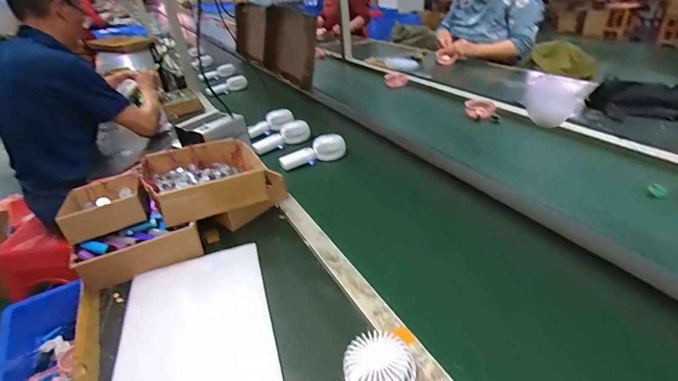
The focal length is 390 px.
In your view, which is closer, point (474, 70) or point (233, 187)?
point (233, 187)

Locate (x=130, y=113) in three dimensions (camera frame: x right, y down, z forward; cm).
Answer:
(-59.8, -22.0, 110.7)

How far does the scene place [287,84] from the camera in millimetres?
1644

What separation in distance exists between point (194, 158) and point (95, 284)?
0.302 meters

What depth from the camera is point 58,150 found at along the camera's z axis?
3.622 feet

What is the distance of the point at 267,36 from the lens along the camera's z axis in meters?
1.730

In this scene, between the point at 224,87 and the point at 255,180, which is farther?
the point at 224,87

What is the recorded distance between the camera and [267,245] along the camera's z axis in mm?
730

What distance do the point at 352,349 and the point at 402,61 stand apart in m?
1.478

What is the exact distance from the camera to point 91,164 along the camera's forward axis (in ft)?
3.679

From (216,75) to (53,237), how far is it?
0.995m

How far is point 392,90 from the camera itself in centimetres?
153.0

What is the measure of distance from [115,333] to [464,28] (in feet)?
5.896

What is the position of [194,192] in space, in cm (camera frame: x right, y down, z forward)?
(-26.1, 0.3, 69.8)

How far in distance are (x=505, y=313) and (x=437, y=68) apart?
4.315 ft

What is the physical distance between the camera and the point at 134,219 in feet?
2.279

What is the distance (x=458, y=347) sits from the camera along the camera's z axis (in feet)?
2.138

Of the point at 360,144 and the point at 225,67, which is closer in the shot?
the point at 360,144

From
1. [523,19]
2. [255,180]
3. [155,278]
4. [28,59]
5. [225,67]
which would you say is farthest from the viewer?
[225,67]

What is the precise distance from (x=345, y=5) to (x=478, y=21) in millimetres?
650

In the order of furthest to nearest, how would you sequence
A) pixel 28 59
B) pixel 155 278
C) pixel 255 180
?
pixel 28 59 → pixel 255 180 → pixel 155 278

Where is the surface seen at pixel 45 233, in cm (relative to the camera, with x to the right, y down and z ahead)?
(-90.3, 13.2, 118.8)

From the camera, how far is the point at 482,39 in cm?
177.8
